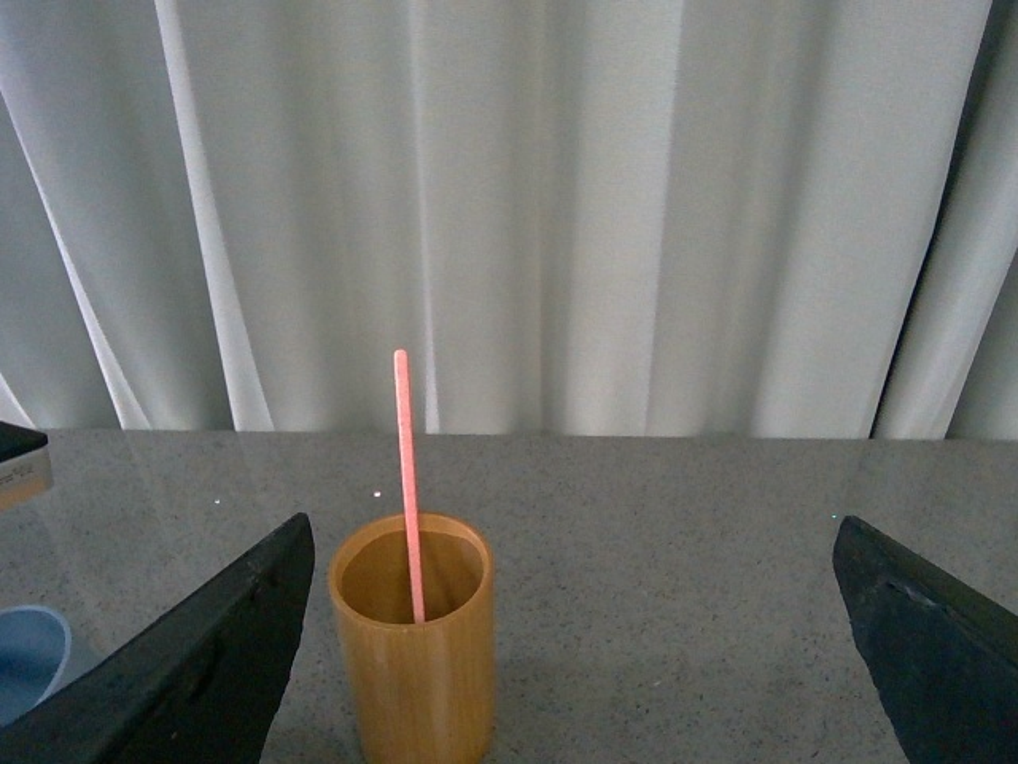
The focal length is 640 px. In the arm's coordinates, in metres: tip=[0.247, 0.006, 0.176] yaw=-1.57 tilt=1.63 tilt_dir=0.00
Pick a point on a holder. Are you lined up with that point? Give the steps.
Holder: pixel (411, 659)
Going straight down, the gripper lands: below the image
Error right in the image ~ -0.057 m
Error up in the image ~ 0.121 m
Image right, in the arm's axes = (cos(yaw), sin(yaw)) = (cos(-1.57), sin(-1.57)) = (0.001, -1.000)
Image up, in the arm's axes = (-sin(yaw), cos(yaw)) = (1.000, 0.001)
Move = error right * image right + error up * image up = -0.057 * (0.001, -1.000) + 0.121 * (1.000, 0.001) = (0.121, 0.057) m
Goal = tip + move = (0.247, 0.006) + (0.121, 0.057) = (0.368, 0.063) m
Distance to move = sqrt(0.121**2 + 0.057**2) = 0.134 m
Lined up (within 0.02 m)? 0.134 >= 0.02, so no
